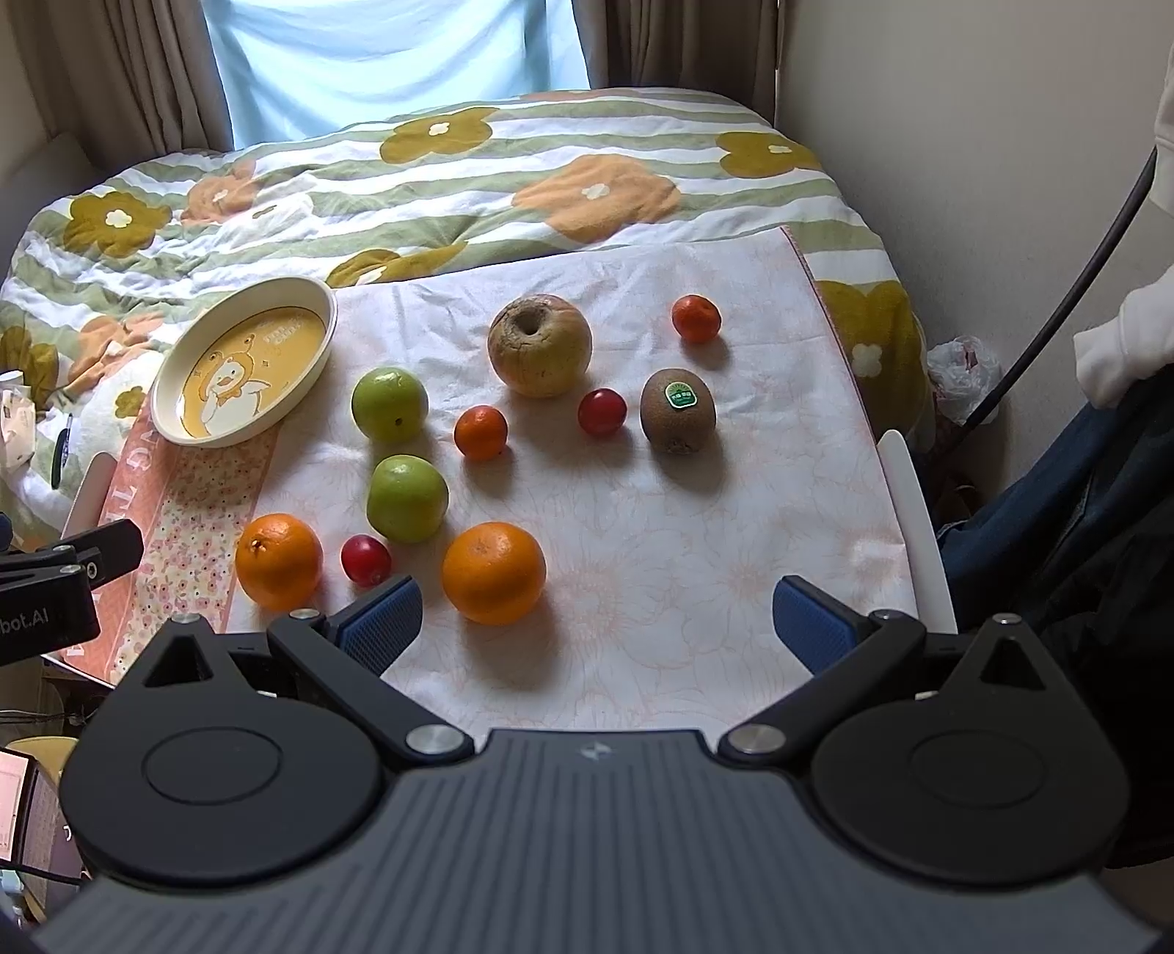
Q1. The pale cloth near 660,572 stays where it is. Does the red fruit near 602,411 need to move up or down in the image to get there?
A1. down

Q2. Quick check: is the red fruit near 602,411 more than 2 in wide? Answer yes or no.
A2. no

